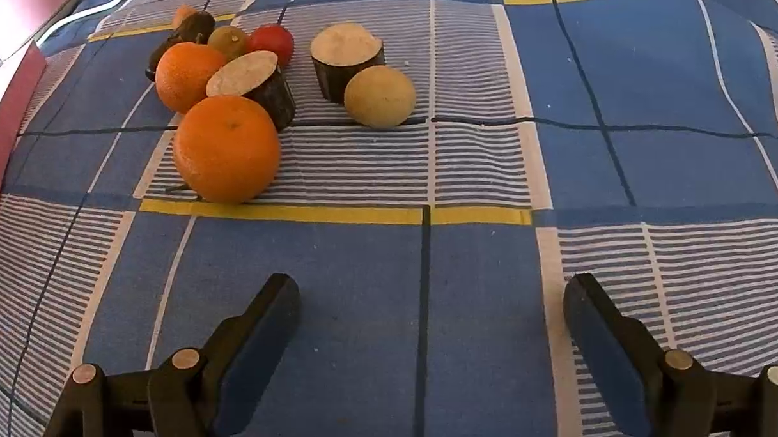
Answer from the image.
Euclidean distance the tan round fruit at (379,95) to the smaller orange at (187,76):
3.6 in.
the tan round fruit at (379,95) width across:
1.1 in.
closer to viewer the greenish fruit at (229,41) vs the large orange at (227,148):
The large orange.
